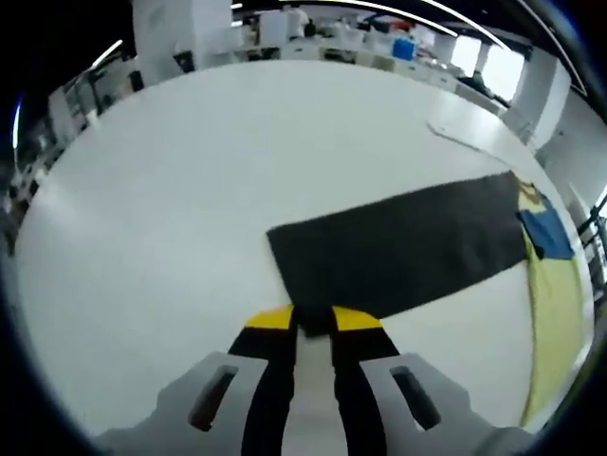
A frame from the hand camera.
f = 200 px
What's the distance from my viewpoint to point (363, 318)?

It's 9.1 cm away.

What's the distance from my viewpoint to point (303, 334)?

It's 11.3 cm away.

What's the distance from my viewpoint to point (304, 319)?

It's 11.8 cm away.

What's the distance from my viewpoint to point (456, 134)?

It's 30.9 cm away.

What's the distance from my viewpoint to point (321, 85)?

It's 39.5 cm away.

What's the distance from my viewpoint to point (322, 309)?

It's 12.2 cm away.

